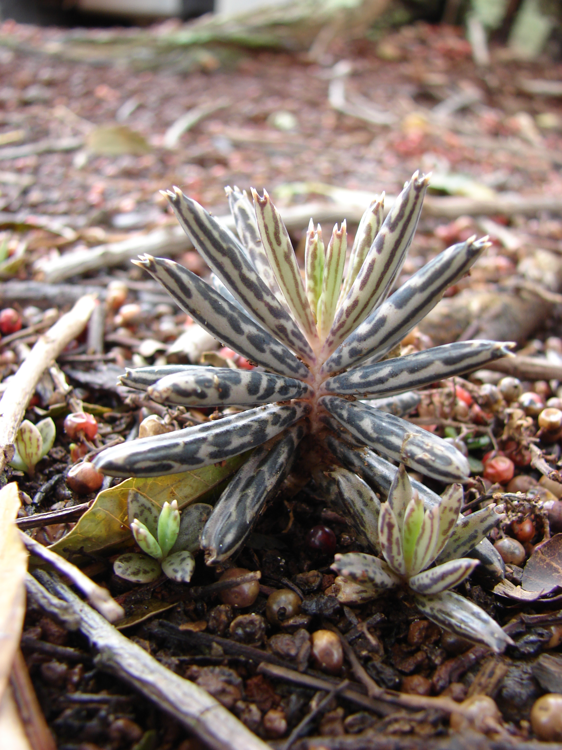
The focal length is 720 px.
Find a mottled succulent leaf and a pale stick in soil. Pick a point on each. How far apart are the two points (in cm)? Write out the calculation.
Mottled succulent leaf: pixel (200, 442), depth ≈ 13.2 cm
Pale stick in soil: pixel (78, 580), depth ≈ 12.2 cm
Difference in the image plane ≈ 3.0 cm
Depth difference = 13.2 − 12.2 = 1.0 cm
Distance = √(difference in the image plane² + depth difference²) = √(3.0² + 1.0²) = 3.2 cm
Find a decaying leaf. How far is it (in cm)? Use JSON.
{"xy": [153, 489], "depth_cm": 14.2}
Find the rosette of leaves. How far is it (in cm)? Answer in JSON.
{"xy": [300, 352], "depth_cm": 14.7}
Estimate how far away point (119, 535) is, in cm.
14.0
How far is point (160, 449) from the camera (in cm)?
12.7
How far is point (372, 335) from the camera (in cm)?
13.7
